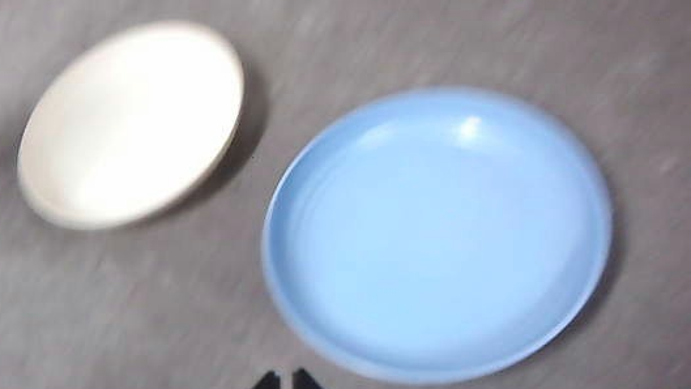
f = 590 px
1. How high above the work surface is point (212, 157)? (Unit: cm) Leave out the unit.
2
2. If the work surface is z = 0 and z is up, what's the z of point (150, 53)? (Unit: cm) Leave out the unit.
2
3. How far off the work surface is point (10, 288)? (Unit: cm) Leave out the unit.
0
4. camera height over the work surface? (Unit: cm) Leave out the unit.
34
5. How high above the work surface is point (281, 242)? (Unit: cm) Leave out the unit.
2
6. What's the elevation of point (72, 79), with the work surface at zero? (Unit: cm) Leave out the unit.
2
